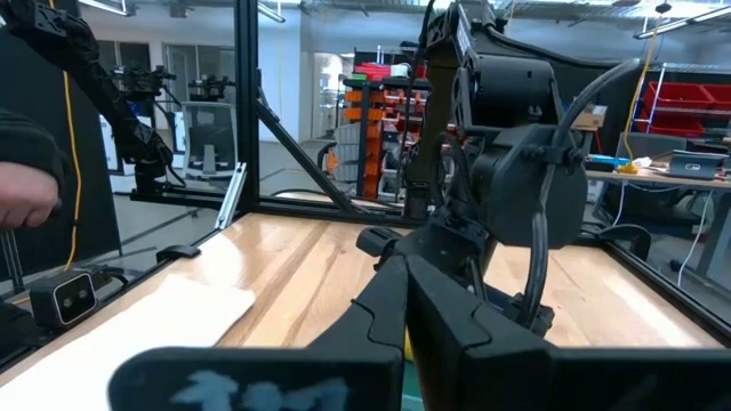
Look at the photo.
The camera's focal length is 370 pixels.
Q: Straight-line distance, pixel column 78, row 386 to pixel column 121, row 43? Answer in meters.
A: 5.358 meters
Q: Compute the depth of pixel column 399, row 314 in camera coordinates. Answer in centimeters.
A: 6.9 centimeters
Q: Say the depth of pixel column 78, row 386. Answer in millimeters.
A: 306 millimeters
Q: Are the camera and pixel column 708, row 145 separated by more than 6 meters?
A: No
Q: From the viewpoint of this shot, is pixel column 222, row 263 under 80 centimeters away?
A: Yes
